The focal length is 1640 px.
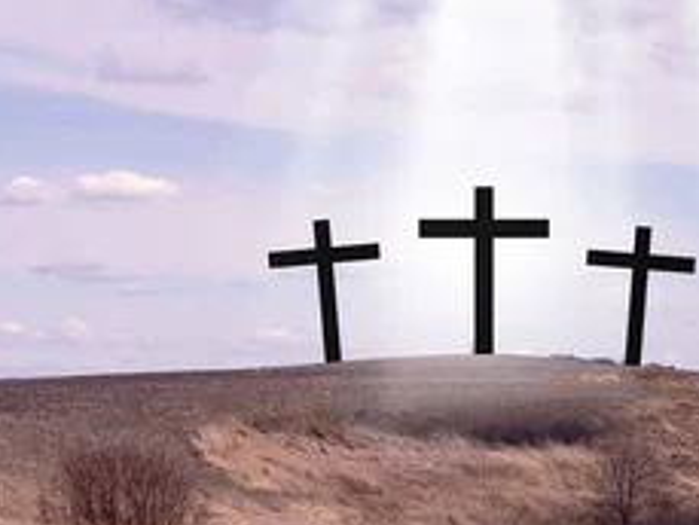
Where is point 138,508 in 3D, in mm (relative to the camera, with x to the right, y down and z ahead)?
(-2406, 2841, 19309)

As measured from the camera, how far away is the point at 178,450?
23.5m

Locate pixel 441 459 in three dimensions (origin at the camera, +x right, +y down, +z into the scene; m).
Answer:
(1.50, 3.23, 26.88)

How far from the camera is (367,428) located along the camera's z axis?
28.2m

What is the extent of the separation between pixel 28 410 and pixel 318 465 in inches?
193

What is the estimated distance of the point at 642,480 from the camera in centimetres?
2594

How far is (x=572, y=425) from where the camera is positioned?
29.7m

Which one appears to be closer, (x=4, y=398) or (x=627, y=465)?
(x=627, y=465)

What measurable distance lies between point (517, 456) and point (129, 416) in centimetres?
636

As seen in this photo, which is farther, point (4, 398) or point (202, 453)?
point (4, 398)

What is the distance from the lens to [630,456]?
25.0 m

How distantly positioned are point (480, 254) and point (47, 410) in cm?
732

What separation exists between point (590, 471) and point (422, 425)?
362 centimetres

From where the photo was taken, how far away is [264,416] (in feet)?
89.6

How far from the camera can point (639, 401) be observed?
3154 centimetres

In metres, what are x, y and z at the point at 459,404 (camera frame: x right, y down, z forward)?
(2.06, 2.67, 30.73)

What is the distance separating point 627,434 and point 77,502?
42.3ft

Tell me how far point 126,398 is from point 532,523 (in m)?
7.82

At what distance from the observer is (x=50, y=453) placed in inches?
885

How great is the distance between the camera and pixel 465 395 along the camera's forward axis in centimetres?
3131
